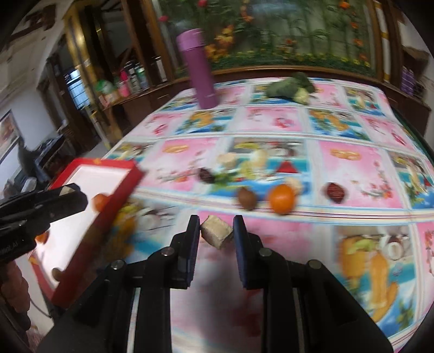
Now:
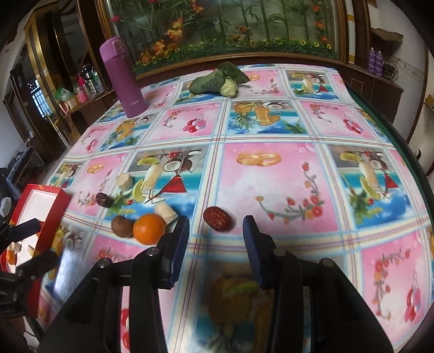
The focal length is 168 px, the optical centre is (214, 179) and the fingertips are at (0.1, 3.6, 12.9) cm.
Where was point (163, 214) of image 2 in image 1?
[295, 186]
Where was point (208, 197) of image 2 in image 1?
[320, 178]
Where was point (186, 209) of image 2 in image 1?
[305, 186]
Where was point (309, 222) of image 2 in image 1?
[385, 200]
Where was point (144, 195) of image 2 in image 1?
[256, 174]
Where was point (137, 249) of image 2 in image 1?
[264, 221]
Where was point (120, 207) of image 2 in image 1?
[225, 183]
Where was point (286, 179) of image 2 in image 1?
[366, 171]
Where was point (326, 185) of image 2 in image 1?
[390, 178]
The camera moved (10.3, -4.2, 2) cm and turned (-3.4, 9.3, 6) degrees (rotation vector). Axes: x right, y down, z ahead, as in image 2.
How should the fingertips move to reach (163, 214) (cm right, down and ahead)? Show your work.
In image 1: (295, 186)
Lens distortion: too large to triangulate
Depth by eye ≈ 14.8 cm
Right of the camera ≈ -4.8 cm
Down from the camera ≈ 3.3 cm
From the fingertips = (right, down, depth) - fingertips = (-4.8, 3.3, 14.8) - (0.1, 3.6, 12.9) = (-4.9, -0.3, 1.9) cm
Between the fingers? no
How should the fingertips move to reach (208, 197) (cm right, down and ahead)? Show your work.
In image 1: (320, 178)
Lens distortion: too large to triangulate
Depth by eye ≈ 17.4 cm
Right of the camera = (x - centre x) × depth / focal length = (208 - 214) × 17.4 / 168 = -0.6 cm
Down from the camera = (y - centre y) × depth / focal length = (197 - 179) × 17.4 / 168 = 1.9 cm
From the fingertips = (right, down, depth) - fingertips = (-0.6, 1.9, 17.4) - (0.1, 3.6, 12.9) = (-0.7, -1.7, 4.5) cm
Between the fingers? no
